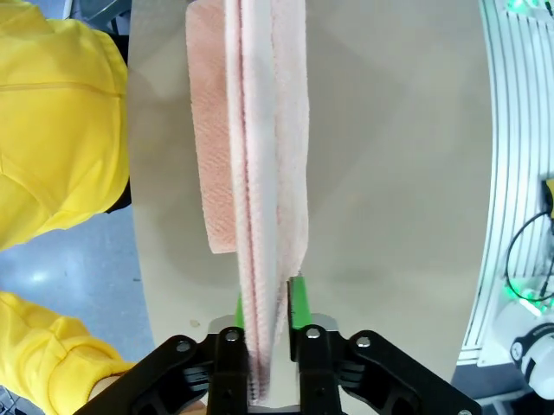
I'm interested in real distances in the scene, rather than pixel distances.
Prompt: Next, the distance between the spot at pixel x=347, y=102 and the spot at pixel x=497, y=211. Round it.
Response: approx. 41 cm

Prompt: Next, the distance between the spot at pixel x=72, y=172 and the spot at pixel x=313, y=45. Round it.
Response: approx. 41 cm

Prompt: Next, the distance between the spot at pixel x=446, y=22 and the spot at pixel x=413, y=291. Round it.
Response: approx. 43 cm

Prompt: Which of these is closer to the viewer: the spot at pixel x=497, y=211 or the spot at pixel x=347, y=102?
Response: the spot at pixel x=347, y=102

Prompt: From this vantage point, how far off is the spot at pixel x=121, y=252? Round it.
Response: approx. 159 cm

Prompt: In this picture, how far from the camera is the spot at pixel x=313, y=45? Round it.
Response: approx. 42 cm

